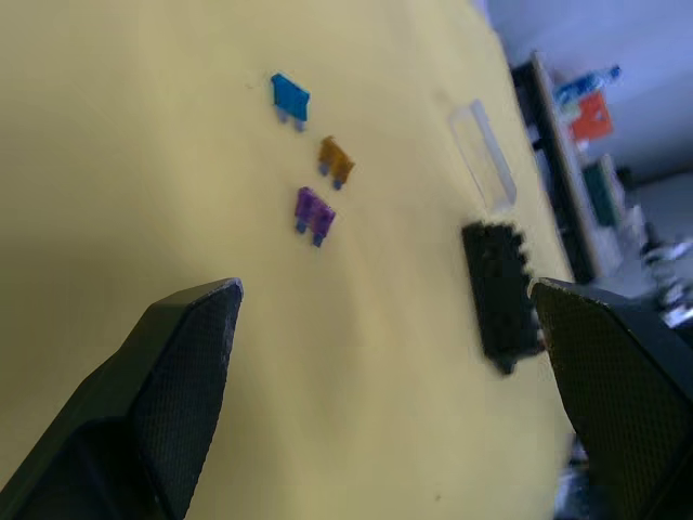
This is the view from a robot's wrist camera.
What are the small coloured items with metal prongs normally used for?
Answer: They appear to be blade fuses, which are normally used to protect electrical circuits from excessive current.
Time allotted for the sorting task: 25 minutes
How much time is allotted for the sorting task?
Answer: The time allotted for the sorting task is 25 minutes.
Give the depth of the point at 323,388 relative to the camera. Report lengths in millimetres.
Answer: 150 mm
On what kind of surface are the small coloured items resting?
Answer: They are resting on a plain, pale yellow surface.
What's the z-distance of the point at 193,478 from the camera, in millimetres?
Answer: 71 mm
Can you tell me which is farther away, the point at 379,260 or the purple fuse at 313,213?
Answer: The point at 379,260
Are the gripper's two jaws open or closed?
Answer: Open
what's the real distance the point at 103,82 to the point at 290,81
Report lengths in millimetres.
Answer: 81 mm
